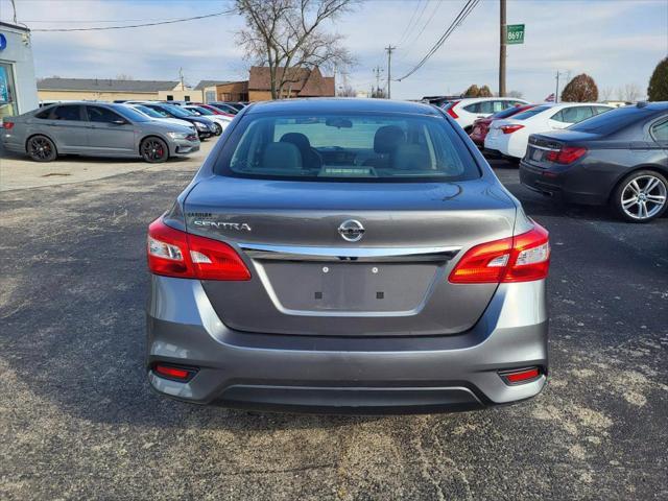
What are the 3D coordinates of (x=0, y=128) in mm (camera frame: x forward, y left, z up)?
(15047, 8971, 3271)

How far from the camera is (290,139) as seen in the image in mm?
3082

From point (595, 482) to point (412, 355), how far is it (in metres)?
1.05

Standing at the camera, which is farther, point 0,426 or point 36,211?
point 36,211

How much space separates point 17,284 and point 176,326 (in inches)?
135

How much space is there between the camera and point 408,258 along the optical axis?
84.1 inches

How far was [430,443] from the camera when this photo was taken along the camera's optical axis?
2.69m

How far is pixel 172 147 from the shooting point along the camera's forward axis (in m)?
14.5

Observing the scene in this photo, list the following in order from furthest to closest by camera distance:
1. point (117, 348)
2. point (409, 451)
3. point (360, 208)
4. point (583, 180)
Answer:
point (583, 180), point (117, 348), point (409, 451), point (360, 208)

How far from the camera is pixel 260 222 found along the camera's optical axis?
7.02 feet

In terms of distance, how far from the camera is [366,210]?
7.03 ft

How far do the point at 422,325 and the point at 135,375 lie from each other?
1.91 metres

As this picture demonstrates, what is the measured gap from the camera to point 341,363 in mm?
2150

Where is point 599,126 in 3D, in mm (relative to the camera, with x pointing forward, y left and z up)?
(7551, -3586, 1670)

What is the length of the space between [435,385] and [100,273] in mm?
3959

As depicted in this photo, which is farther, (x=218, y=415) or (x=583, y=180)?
(x=583, y=180)

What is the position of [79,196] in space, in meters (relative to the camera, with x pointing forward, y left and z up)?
(9.42, 4.28, 0.91)

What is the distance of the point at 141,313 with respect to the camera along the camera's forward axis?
422cm

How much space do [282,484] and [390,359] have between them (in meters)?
0.77

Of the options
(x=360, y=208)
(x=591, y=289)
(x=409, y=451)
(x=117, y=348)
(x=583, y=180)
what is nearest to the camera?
(x=360, y=208)

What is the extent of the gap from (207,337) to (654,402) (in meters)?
2.43

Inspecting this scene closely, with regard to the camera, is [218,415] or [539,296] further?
[218,415]

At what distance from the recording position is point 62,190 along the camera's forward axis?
10055 millimetres
